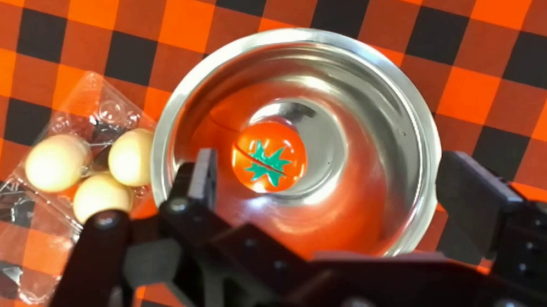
Is the width of the orange-red toy tomato seen at 269,160 larger than 1 inch? Reply YES or NO. YES
Direction in the image for moving the orange-red toy tomato seen at 269,160 to the silver bowl seen at 306,78? Answer up or down. up
